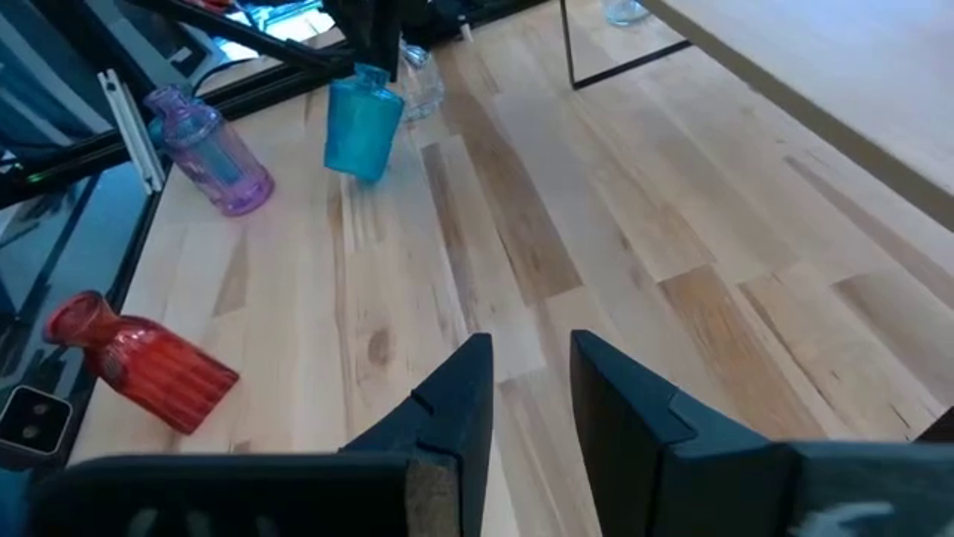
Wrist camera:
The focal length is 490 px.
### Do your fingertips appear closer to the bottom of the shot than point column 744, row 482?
no

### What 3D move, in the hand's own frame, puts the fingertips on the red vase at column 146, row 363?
left: 232 mm, down: 112 mm, forward: 175 mm

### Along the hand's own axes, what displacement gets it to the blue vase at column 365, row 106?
left: 119 mm, up: 40 mm, forward: 366 mm

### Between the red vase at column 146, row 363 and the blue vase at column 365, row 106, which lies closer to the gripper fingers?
the red vase

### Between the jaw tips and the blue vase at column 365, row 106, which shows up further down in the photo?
the jaw tips

